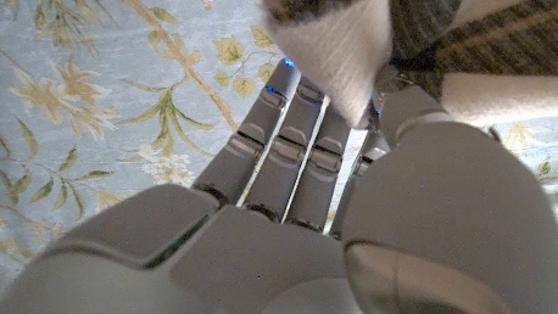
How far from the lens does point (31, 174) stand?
1.548 ft

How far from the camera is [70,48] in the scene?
14.02 inches

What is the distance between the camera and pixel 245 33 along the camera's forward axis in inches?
13.09

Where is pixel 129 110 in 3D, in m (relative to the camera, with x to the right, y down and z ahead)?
(-0.192, -0.057, 0.399)

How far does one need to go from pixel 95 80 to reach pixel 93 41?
0.047 meters

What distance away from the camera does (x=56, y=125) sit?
41.9cm

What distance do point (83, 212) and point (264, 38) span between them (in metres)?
0.419

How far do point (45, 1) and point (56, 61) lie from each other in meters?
0.062

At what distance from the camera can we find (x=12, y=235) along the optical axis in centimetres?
55.9

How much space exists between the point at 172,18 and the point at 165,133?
0.149 m

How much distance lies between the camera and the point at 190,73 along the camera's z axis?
365 millimetres

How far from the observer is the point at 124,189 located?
0.484 metres

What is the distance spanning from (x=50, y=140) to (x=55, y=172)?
0.186ft

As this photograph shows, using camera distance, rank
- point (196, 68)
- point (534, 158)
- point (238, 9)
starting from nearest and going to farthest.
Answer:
point (238, 9)
point (196, 68)
point (534, 158)

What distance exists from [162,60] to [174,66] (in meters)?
0.014

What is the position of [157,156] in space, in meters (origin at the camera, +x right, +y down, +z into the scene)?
(-0.175, -0.001, 0.442)

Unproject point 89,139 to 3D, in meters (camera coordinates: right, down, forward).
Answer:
(-0.258, -0.023, 0.430)

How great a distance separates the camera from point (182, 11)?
323 millimetres

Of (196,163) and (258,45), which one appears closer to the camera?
(258,45)

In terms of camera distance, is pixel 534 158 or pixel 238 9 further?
pixel 534 158

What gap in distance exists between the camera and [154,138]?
1.391 ft

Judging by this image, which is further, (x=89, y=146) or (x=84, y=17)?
(x=89, y=146)

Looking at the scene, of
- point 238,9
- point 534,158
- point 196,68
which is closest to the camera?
point 238,9
